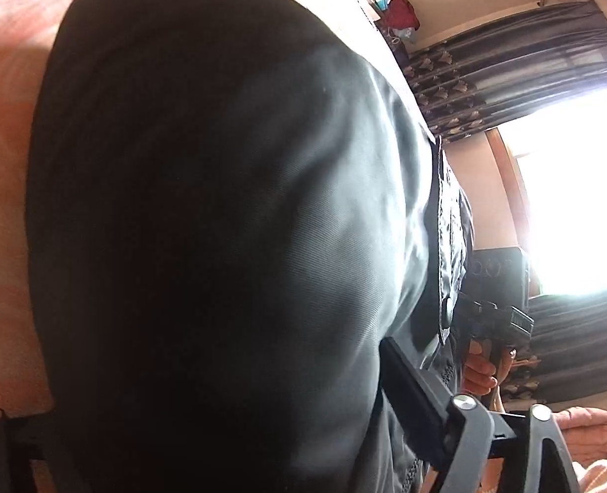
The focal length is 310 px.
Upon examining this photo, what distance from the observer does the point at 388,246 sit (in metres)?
0.09

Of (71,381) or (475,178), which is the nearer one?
(71,381)

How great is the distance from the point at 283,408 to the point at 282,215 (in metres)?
0.04

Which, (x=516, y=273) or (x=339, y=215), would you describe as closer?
(x=339, y=215)

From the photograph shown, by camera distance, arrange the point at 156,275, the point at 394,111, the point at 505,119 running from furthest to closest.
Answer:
the point at 505,119
the point at 394,111
the point at 156,275

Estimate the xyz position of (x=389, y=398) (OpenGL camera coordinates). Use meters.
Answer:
(0.031, -0.052, -0.093)

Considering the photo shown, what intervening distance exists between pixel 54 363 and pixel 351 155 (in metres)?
0.09

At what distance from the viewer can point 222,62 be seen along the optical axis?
5.6 centimetres

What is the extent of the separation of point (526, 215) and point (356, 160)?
102.34 inches

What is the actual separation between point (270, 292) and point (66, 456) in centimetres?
8.0

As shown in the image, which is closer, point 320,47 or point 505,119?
point 320,47

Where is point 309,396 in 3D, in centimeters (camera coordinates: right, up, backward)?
(0.2, -3.4, -6.3)

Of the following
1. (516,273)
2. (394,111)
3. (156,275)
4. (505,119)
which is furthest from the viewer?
(505,119)

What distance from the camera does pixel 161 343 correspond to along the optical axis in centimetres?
5.2

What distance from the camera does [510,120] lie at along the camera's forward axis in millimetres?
1888

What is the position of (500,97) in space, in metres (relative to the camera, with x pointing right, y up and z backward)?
(1.674, 1.225, -1.911)

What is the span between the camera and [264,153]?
0.06m

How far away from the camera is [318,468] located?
0.206 feet

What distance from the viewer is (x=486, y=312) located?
0.776ft

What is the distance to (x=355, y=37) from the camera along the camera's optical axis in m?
0.51

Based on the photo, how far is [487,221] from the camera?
7.125 ft

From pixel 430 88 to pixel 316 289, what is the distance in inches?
113.46

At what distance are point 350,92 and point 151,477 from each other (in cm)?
11.3
